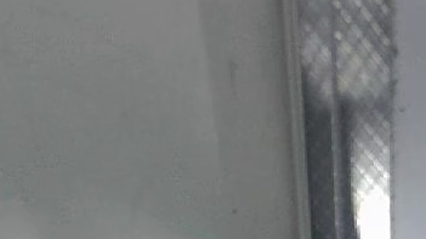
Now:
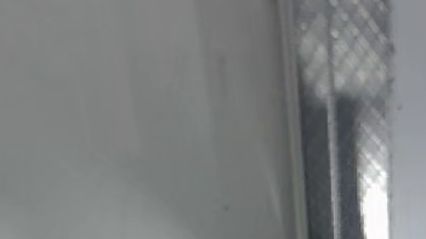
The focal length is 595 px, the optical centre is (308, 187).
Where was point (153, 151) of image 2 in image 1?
[160, 154]
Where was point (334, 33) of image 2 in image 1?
[338, 35]
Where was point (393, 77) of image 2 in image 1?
[396, 79]
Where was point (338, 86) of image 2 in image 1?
[341, 88]
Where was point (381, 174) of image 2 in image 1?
[384, 175]
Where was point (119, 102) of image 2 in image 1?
[127, 106]
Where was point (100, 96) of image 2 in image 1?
[108, 100]
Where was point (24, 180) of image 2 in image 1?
[34, 183]
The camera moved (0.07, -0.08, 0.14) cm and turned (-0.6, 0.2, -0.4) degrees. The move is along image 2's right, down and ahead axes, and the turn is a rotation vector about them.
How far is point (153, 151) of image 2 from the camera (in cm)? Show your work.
Match in image 1: (160, 154)
Lens distortion: small
Without the rotation = (160, 154) rotated by (0.6, -0.2, 0.4) degrees = (158, 147)
Shift in x = 158 - 153 = 5 px, too small to triangulate
Depth by eye ≈ 11.5 cm
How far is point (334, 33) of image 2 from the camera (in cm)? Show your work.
Match in image 1: (338, 35)
Lens distortion: small
Without the rotation = (338, 35) rotated by (0.6, -0.2, 0.4) degrees = (337, 29)
Shift in y = 29 - 33 = -4 px, too small to triangulate
Depth by eye ≈ 10.2 cm
